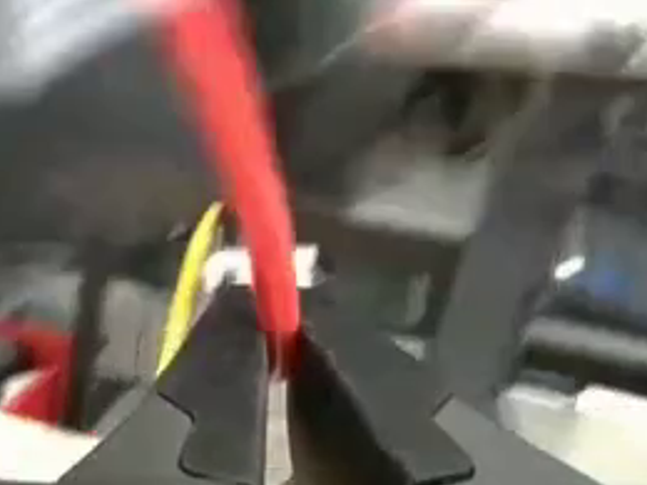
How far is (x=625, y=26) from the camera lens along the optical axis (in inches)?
4.21

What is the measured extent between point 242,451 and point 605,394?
2.742 ft

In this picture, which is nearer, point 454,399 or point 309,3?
point 454,399

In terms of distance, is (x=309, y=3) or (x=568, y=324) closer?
(x=309, y=3)

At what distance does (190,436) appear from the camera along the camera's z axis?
0.065 m

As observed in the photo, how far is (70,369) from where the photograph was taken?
2157mm

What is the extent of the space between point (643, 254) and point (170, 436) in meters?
1.081

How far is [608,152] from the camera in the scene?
0.122m

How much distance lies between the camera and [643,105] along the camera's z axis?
0.377 ft

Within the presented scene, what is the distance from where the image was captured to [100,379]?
2.263 meters

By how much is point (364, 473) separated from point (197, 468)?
1.6 cm

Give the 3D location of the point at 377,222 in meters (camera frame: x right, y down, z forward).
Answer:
(0.051, -0.021, 0.852)

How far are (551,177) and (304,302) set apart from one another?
1.77 inches

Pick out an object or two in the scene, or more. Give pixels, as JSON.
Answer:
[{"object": "single red strand", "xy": [267, 312]}, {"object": "loose red strand", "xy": [215, 83]}]

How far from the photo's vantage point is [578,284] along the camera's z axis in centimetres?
89.0

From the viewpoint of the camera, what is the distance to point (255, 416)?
0.070m

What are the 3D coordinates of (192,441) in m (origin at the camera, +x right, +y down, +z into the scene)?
(-0.011, 0.016, 0.064)
